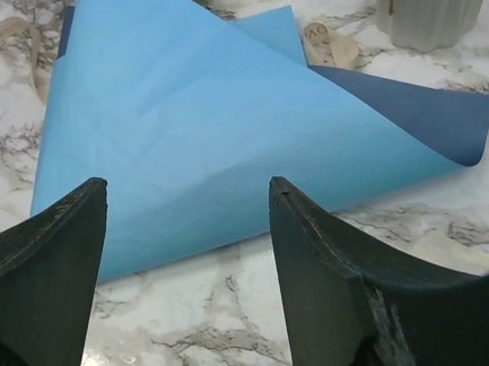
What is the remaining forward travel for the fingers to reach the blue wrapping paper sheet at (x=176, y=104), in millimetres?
Looks like 169 mm.
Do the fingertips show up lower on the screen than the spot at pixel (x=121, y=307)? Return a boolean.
False.
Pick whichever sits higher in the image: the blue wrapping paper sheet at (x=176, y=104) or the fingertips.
The blue wrapping paper sheet at (x=176, y=104) is higher in the image.
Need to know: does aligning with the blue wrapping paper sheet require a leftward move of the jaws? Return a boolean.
True
